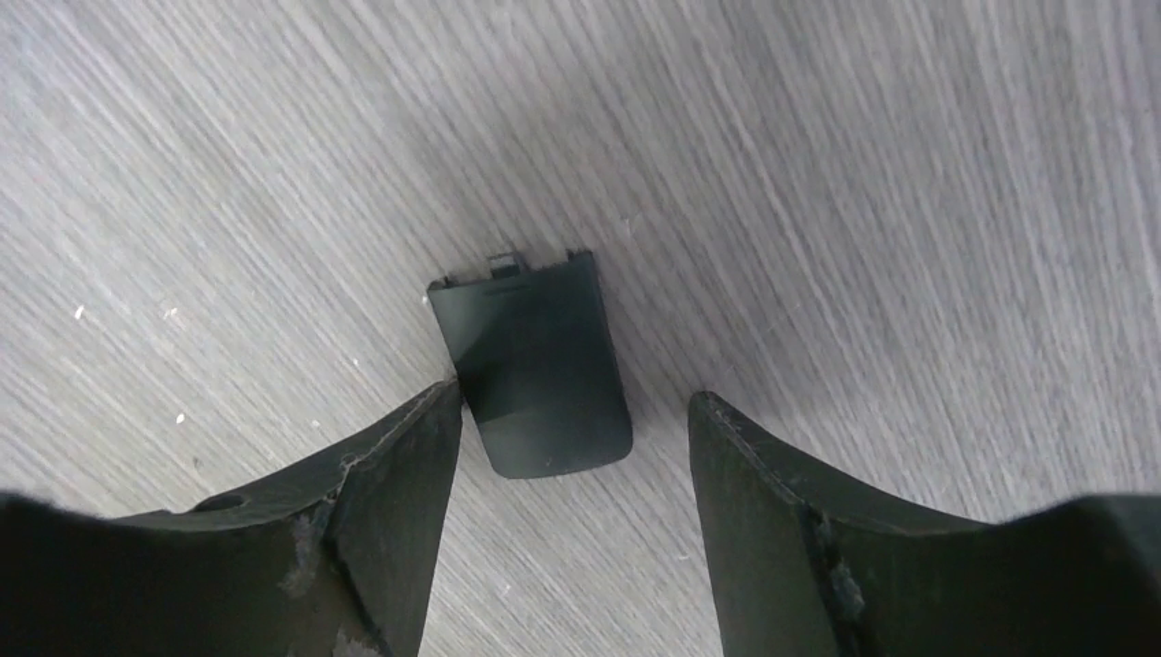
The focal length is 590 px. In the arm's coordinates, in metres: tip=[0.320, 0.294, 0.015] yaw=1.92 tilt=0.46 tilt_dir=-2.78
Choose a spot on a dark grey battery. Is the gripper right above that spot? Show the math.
Dark grey battery: pixel (522, 320)
Going straight down, the gripper lands at: (571, 397)
Error right in the picture: about -0.011 m
Error up in the picture: about 0.022 m
Picture right, in the arm's axes = (cos(yaw), sin(yaw)) = (cos(1.92), sin(1.92)) = (-0.342, 0.940)
Picture up, in the arm's axes = (-sin(yaw), cos(yaw)) = (-0.940, -0.342)
Move = error right * picture right + error up * picture up = -0.011 * (-0.342, 0.940) + 0.022 * (-0.940, -0.342) = (-0.017, -0.018) m
Target = tip + move = (0.320, 0.294) + (-0.017, -0.018) = (0.303, 0.276) m
Distance to move = sqrt((-0.017)^2 + (-0.018)^2) = 0.025 m
Lined up (within 0.02 m)? 0.025 >= 0.02, so no
